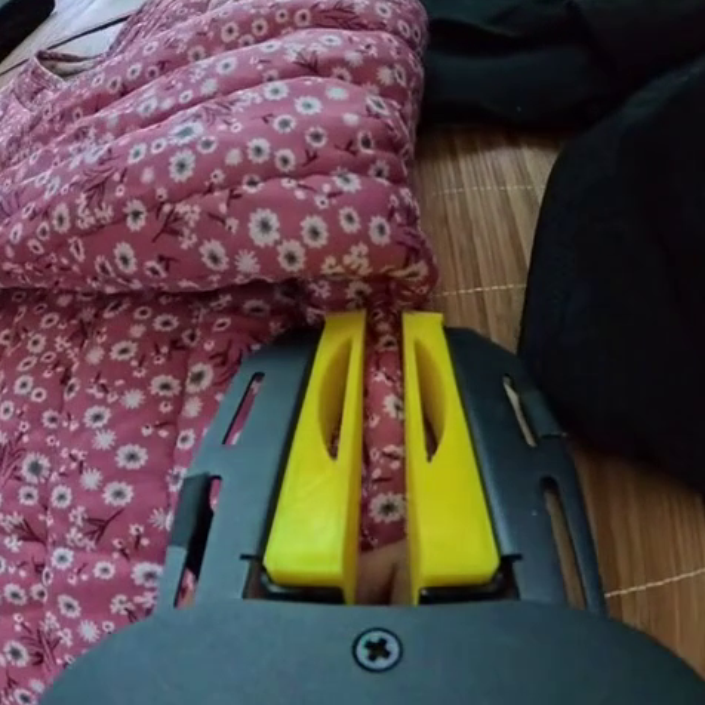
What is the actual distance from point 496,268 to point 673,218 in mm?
88

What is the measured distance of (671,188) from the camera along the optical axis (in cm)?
14.1

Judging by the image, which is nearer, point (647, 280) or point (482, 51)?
point (647, 280)

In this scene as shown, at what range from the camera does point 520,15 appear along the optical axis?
23.9 cm

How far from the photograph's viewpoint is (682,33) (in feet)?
0.432

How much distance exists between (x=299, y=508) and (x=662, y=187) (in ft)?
0.634

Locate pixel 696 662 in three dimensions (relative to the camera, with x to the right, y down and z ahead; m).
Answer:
(0.145, 0.138, 0.110)

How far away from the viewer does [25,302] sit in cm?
19.5

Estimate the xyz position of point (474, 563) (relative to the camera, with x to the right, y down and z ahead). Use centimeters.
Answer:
(1.9, 3.4, 6.1)

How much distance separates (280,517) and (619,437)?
14.9cm

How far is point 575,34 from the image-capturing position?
205 mm

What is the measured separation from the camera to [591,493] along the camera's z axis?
149 mm

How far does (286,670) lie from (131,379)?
0.154 m

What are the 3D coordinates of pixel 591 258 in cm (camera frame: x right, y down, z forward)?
(10.8, -4.3, 16.7)

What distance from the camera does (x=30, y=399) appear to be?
0.553ft

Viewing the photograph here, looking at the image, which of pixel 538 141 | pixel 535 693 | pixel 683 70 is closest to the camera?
pixel 535 693

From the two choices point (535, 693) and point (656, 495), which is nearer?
point (535, 693)

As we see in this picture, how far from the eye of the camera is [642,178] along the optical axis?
0.496 feet

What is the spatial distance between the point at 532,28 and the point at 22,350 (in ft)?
1.265

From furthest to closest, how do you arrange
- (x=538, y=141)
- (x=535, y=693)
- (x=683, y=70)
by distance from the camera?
(x=538, y=141)
(x=683, y=70)
(x=535, y=693)

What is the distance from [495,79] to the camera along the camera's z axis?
22.9 cm

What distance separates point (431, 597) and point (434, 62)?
30.6 centimetres

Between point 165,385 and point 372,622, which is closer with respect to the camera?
point 372,622
